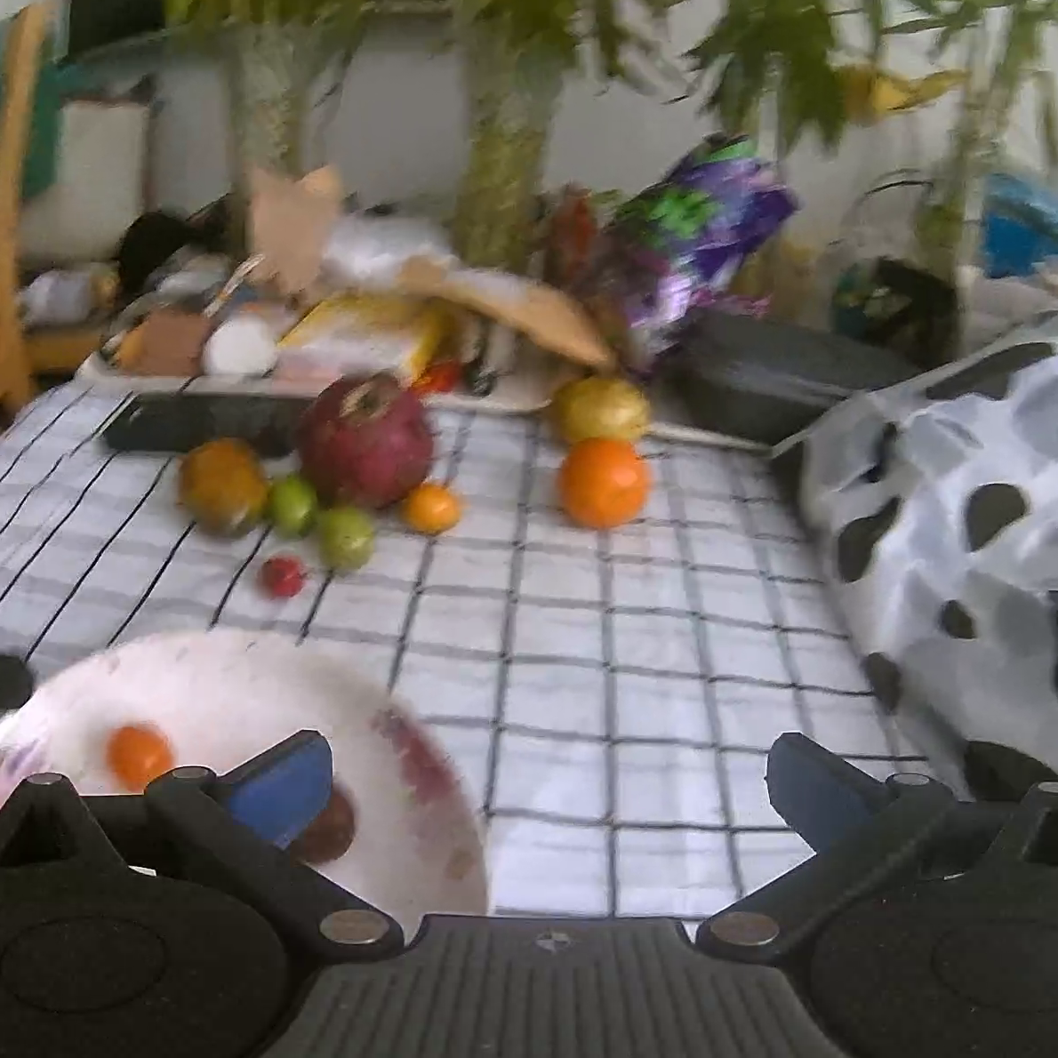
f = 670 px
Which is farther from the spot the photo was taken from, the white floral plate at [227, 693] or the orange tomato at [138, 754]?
The white floral plate
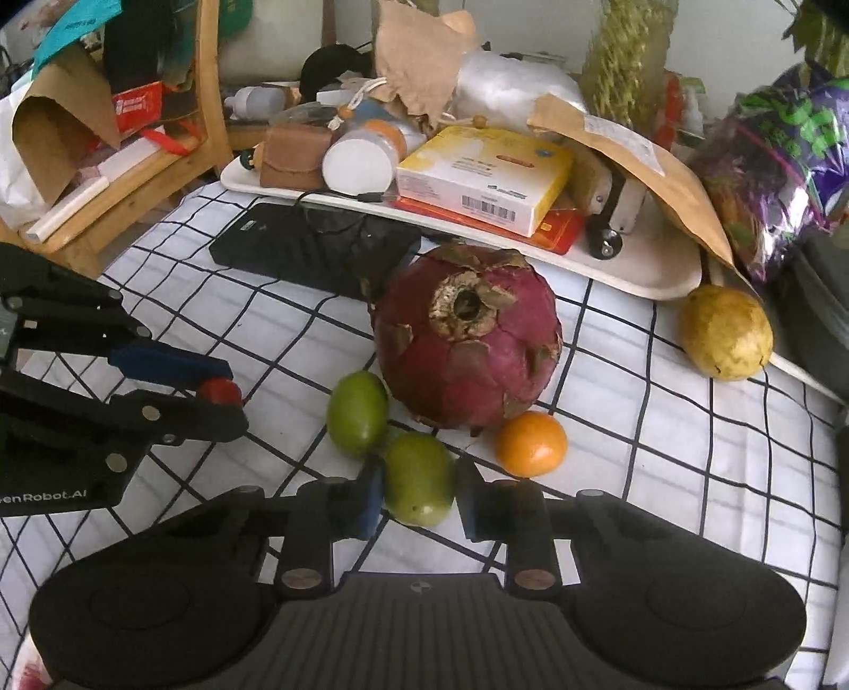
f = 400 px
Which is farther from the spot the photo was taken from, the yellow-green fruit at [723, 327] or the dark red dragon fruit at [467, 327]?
The yellow-green fruit
